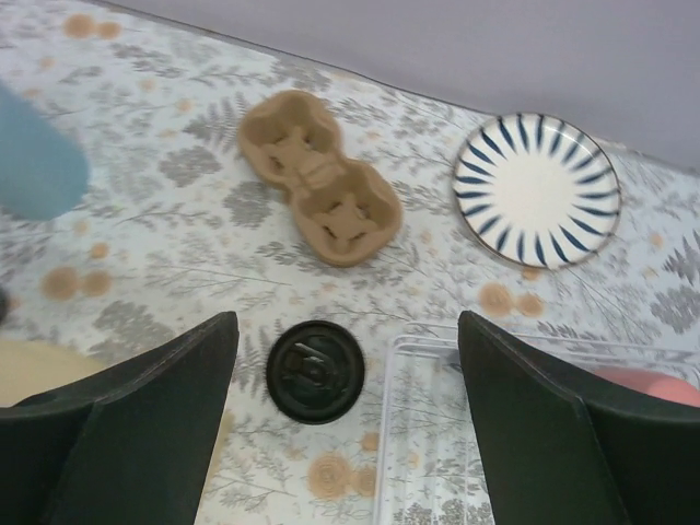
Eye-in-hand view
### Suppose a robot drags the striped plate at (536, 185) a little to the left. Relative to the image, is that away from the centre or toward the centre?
toward the centre

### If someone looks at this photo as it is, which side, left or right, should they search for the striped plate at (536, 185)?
right

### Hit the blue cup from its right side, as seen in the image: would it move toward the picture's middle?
no

